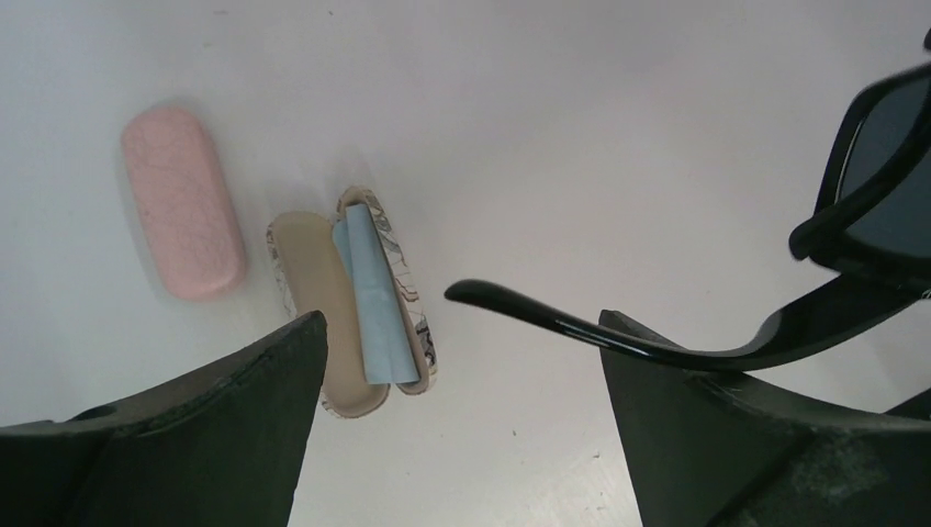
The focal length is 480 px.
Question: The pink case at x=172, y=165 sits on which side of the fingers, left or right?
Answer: Left, as far as I can tell.

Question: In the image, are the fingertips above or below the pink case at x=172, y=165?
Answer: In the image, the fingertips are below the pink case at x=172, y=165.

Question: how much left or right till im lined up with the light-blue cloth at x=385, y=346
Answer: 2.3 inches to the left, more or less.

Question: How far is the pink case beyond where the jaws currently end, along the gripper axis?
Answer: 8.2 inches forward.

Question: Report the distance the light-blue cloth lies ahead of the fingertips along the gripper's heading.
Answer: The light-blue cloth is 3.8 inches ahead.

